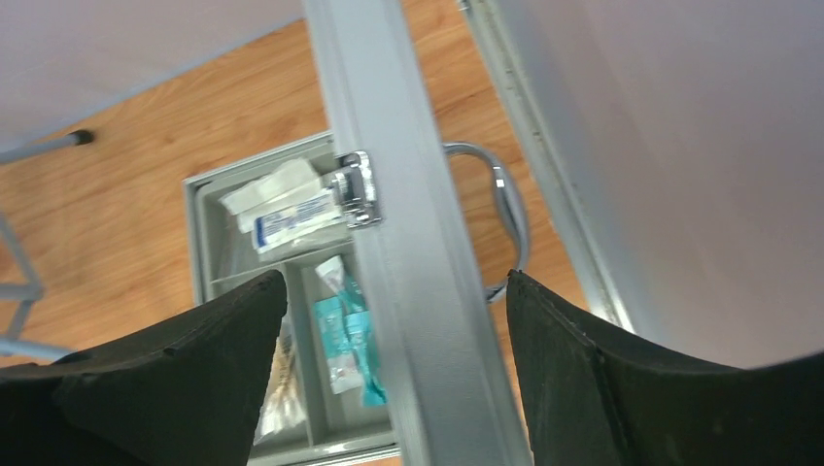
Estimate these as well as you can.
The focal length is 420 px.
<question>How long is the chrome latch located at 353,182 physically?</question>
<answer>2.7 centimetres</answer>
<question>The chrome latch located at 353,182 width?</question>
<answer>1.4 centimetres</answer>
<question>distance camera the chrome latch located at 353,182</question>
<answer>15.0 centimetres</answer>
